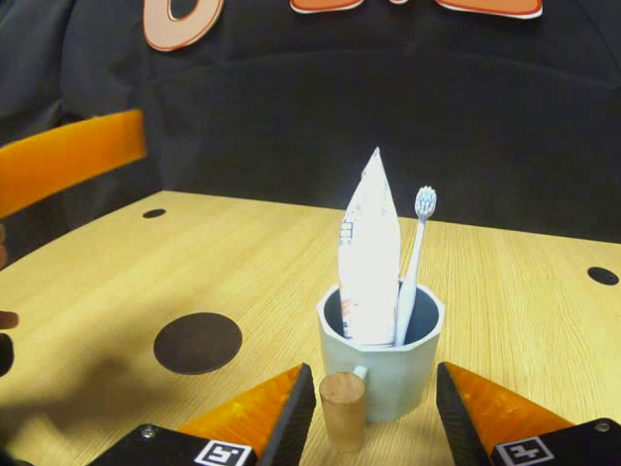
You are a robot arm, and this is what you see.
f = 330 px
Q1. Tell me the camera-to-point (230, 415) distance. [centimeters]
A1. 10.1 cm

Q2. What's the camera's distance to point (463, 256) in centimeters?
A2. 44.4 cm

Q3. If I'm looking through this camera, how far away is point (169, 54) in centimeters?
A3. 59.0 cm

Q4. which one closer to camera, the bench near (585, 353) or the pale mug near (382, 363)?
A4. the pale mug

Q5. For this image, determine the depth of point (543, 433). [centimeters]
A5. 6.2 cm

